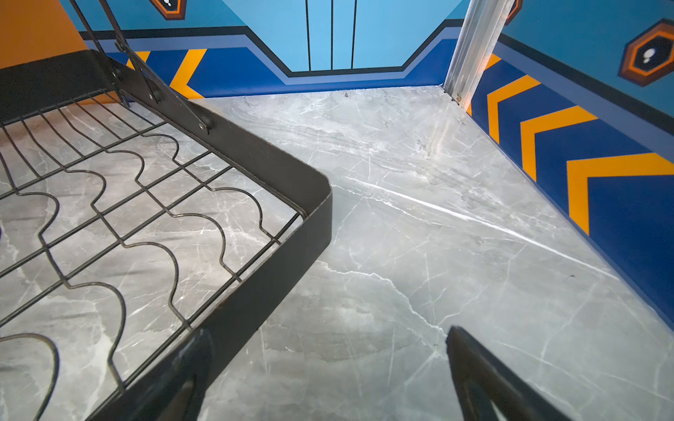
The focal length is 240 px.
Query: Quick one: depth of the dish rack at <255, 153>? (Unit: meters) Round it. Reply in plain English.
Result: The dish rack at <255, 153> is at a depth of 0.19 meters.
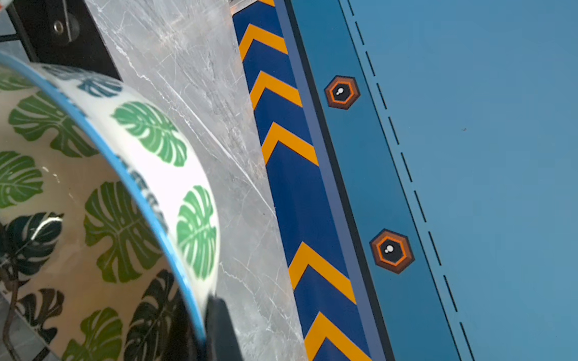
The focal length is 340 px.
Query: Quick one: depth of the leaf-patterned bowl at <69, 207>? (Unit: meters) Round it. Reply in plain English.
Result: The leaf-patterned bowl at <69, 207> is at a depth of 0.14 meters.
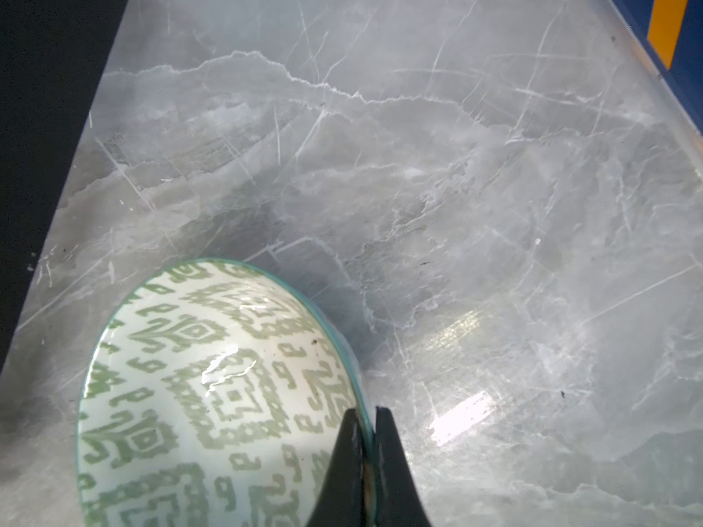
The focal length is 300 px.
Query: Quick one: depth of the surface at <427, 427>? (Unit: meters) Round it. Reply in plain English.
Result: The surface at <427, 427> is at a depth of 0.15 meters.
